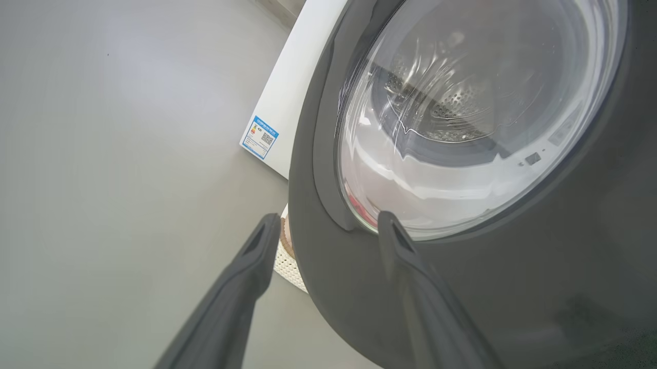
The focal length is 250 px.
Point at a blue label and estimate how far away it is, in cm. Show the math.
Location: (260, 138)
Endpoints: (247, 130), (272, 145)
Size in the image = √((272 − 247)² + (145 − 130)²) = 29 px
Real size ≈ 7.4 cm
Depth = focal length × real size / size in the image = 250 × 7.4 / 29 = 63.8 cm
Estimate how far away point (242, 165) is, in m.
0.685
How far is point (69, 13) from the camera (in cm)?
58.7
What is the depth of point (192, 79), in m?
0.721
